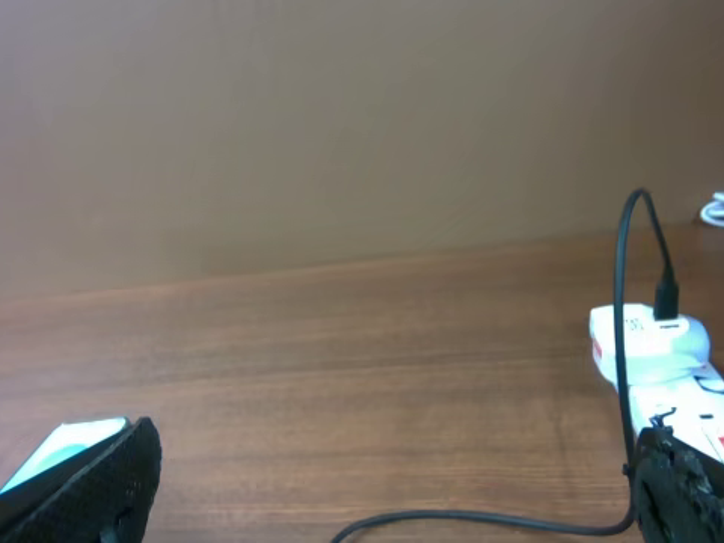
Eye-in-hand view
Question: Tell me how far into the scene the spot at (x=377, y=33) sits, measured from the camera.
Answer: 52.8 centimeters.

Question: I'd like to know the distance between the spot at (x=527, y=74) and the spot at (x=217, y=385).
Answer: 45.5 centimeters.

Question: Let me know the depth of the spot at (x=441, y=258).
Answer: 61.1 centimeters.

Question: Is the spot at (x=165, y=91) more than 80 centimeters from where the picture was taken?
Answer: No.

